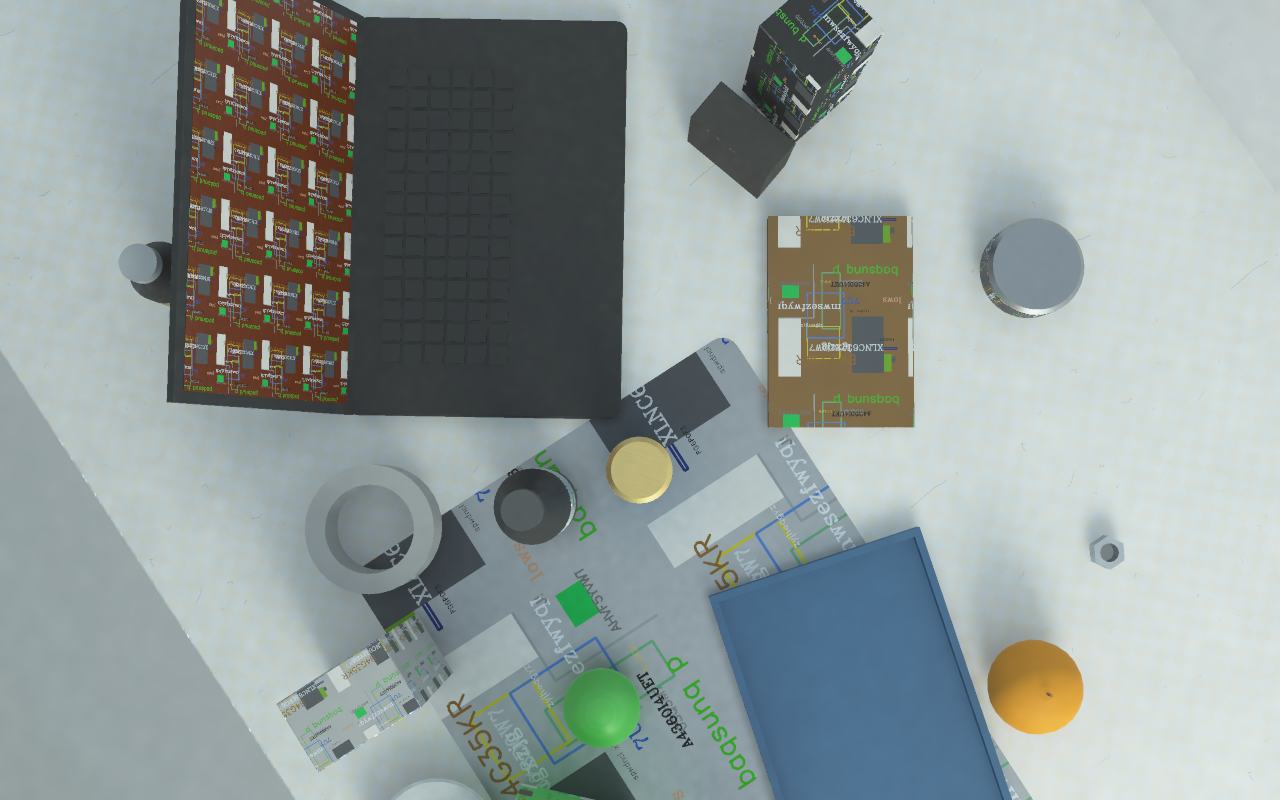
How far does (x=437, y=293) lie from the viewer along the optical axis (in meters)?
1.211

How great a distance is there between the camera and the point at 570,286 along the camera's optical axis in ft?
3.978

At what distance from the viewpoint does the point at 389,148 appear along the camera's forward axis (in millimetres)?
1218

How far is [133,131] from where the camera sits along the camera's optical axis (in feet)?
4.042

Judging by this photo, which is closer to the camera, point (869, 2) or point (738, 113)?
point (738, 113)

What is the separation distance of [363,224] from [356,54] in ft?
0.496

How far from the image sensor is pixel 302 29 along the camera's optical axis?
114.5 cm

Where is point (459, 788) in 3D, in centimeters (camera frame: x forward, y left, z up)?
(118.4, 15.6, -33.7)

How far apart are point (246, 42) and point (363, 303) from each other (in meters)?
0.246

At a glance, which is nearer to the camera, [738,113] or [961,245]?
[738,113]

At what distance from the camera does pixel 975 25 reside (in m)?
1.237

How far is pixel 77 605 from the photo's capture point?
1433mm

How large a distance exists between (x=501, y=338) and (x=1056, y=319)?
496 mm

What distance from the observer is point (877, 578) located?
1209 millimetres

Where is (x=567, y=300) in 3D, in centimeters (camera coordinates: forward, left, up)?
(121.2, 6.4, 8.8)

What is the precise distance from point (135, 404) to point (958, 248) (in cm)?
74.9

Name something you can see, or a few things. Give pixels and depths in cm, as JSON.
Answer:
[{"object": "can", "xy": [639, 470], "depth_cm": 108.3}]

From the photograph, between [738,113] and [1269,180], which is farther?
[1269,180]
